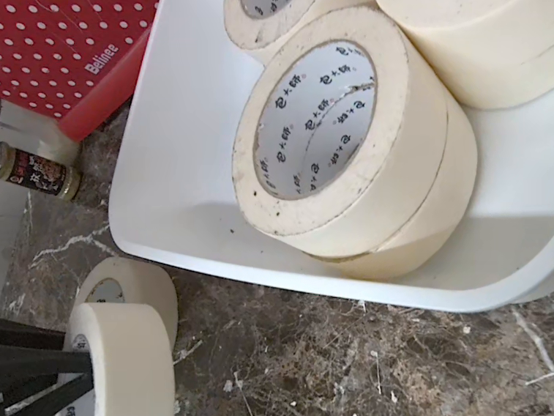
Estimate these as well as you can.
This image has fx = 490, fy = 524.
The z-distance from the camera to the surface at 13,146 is sixty-four centimetres.
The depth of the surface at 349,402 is twenty-eight centimetres.
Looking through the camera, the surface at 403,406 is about twenty-six centimetres away.
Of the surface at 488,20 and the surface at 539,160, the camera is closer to the surface at 488,20.
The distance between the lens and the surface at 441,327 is twenty-five centimetres.
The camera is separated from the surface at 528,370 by twenty-one centimetres.
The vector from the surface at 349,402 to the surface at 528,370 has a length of eleven centimetres.
